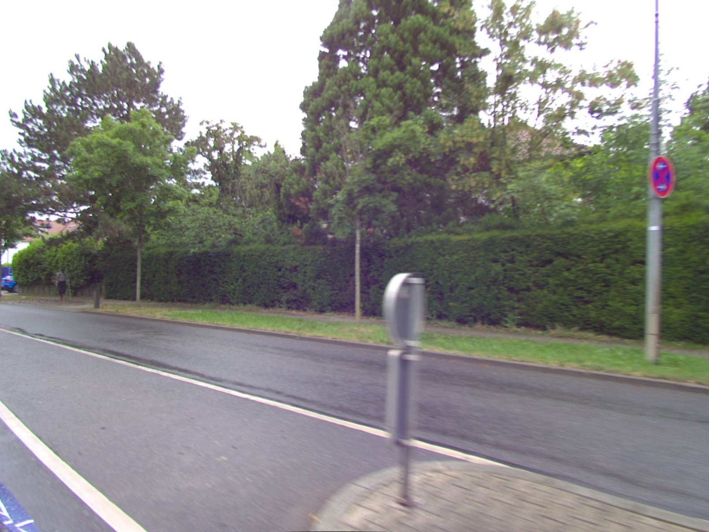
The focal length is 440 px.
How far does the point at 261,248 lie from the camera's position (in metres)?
15.4

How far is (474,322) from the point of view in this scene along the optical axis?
1084cm

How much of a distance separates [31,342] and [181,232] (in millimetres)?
6373

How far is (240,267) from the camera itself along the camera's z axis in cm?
1602

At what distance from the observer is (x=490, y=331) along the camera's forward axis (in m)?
10.4

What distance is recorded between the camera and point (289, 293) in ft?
48.9

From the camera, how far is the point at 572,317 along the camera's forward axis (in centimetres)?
949

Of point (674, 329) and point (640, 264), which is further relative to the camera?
point (640, 264)

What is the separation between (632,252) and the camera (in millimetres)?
8946

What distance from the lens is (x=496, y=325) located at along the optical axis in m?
10.8

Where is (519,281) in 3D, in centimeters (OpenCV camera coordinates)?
(396, 36, 1078)

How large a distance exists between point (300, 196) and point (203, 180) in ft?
39.5

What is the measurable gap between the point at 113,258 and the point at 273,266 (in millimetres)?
11668

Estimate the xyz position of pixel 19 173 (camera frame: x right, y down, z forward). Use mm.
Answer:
(-15963, -4293, 20512)

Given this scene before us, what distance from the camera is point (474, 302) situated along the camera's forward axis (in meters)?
10.8

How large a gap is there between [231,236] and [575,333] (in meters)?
12.3

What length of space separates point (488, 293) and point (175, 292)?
1347 cm

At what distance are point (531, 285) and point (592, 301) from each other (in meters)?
1.25

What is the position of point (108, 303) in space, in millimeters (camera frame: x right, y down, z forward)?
(-11755, 1756, 20689)

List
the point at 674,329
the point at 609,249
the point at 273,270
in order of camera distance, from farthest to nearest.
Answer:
the point at 273,270 → the point at 609,249 → the point at 674,329

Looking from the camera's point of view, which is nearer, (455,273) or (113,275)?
(455,273)

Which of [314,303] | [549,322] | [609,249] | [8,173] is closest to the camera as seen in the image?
[609,249]

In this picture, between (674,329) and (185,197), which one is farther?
(185,197)
